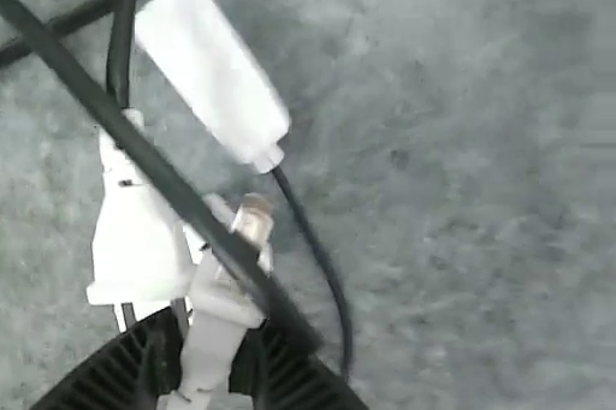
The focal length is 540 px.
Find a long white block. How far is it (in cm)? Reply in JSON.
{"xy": [208, 67], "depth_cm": 14.5}
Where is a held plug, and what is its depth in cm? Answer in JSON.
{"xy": [217, 328], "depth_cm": 11.7}
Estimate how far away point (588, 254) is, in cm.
19.5
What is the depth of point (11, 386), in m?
0.204
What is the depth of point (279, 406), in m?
0.101
